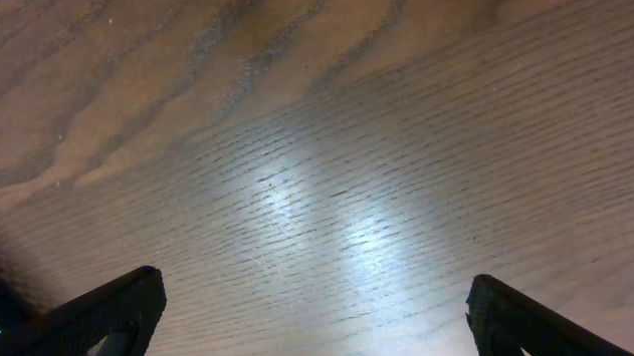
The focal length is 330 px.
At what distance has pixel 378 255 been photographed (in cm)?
18.5

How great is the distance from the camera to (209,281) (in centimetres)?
20.7

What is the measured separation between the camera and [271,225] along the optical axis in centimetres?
18.2

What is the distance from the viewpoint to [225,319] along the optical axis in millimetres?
223

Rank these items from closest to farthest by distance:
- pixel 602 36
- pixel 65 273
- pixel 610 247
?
pixel 602 36, pixel 610 247, pixel 65 273

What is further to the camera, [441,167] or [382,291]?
[382,291]

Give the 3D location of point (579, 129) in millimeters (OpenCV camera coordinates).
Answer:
(115, -21, 143)

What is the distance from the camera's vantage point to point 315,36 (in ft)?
0.440

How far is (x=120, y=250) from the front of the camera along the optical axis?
20.1 centimetres

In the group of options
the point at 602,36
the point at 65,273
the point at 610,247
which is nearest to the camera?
the point at 602,36

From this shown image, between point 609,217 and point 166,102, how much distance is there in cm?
22.3

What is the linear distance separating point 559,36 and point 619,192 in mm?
84

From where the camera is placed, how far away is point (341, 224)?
0.177m

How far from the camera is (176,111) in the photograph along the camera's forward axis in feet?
0.507

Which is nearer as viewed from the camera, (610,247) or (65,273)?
(610,247)

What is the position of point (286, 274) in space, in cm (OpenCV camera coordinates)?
(-1.8, 5.9, 19.8)

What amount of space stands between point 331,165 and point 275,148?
0.028 m

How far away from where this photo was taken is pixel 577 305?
0.624 feet

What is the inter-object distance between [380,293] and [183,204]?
5.02 inches

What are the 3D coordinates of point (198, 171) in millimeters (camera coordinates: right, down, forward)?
(-62, -3, 169)

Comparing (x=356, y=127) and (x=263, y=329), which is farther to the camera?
(x=263, y=329)

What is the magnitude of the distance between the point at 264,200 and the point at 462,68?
112 mm

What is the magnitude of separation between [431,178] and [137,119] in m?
0.147
